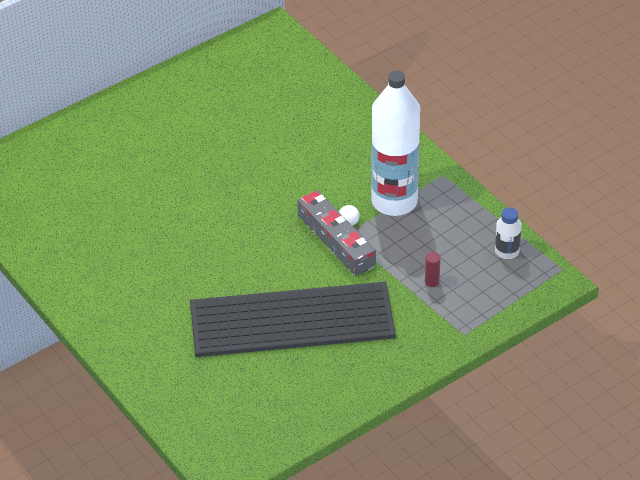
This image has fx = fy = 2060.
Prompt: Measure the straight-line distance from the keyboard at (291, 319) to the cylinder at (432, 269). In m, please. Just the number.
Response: 0.27

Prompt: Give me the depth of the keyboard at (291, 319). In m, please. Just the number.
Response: 3.69

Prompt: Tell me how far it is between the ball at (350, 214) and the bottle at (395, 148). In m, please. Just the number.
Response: 0.16

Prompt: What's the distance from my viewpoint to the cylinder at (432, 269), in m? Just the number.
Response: 3.73

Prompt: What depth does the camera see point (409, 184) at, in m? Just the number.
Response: 3.84

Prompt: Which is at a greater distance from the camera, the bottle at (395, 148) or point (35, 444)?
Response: point (35, 444)

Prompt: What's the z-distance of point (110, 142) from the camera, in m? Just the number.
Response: 4.04

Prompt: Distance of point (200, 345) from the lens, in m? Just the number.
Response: 3.65

